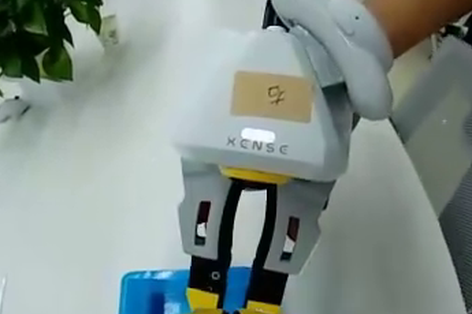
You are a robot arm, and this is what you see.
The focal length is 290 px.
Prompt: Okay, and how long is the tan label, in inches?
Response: 1.0 inches.

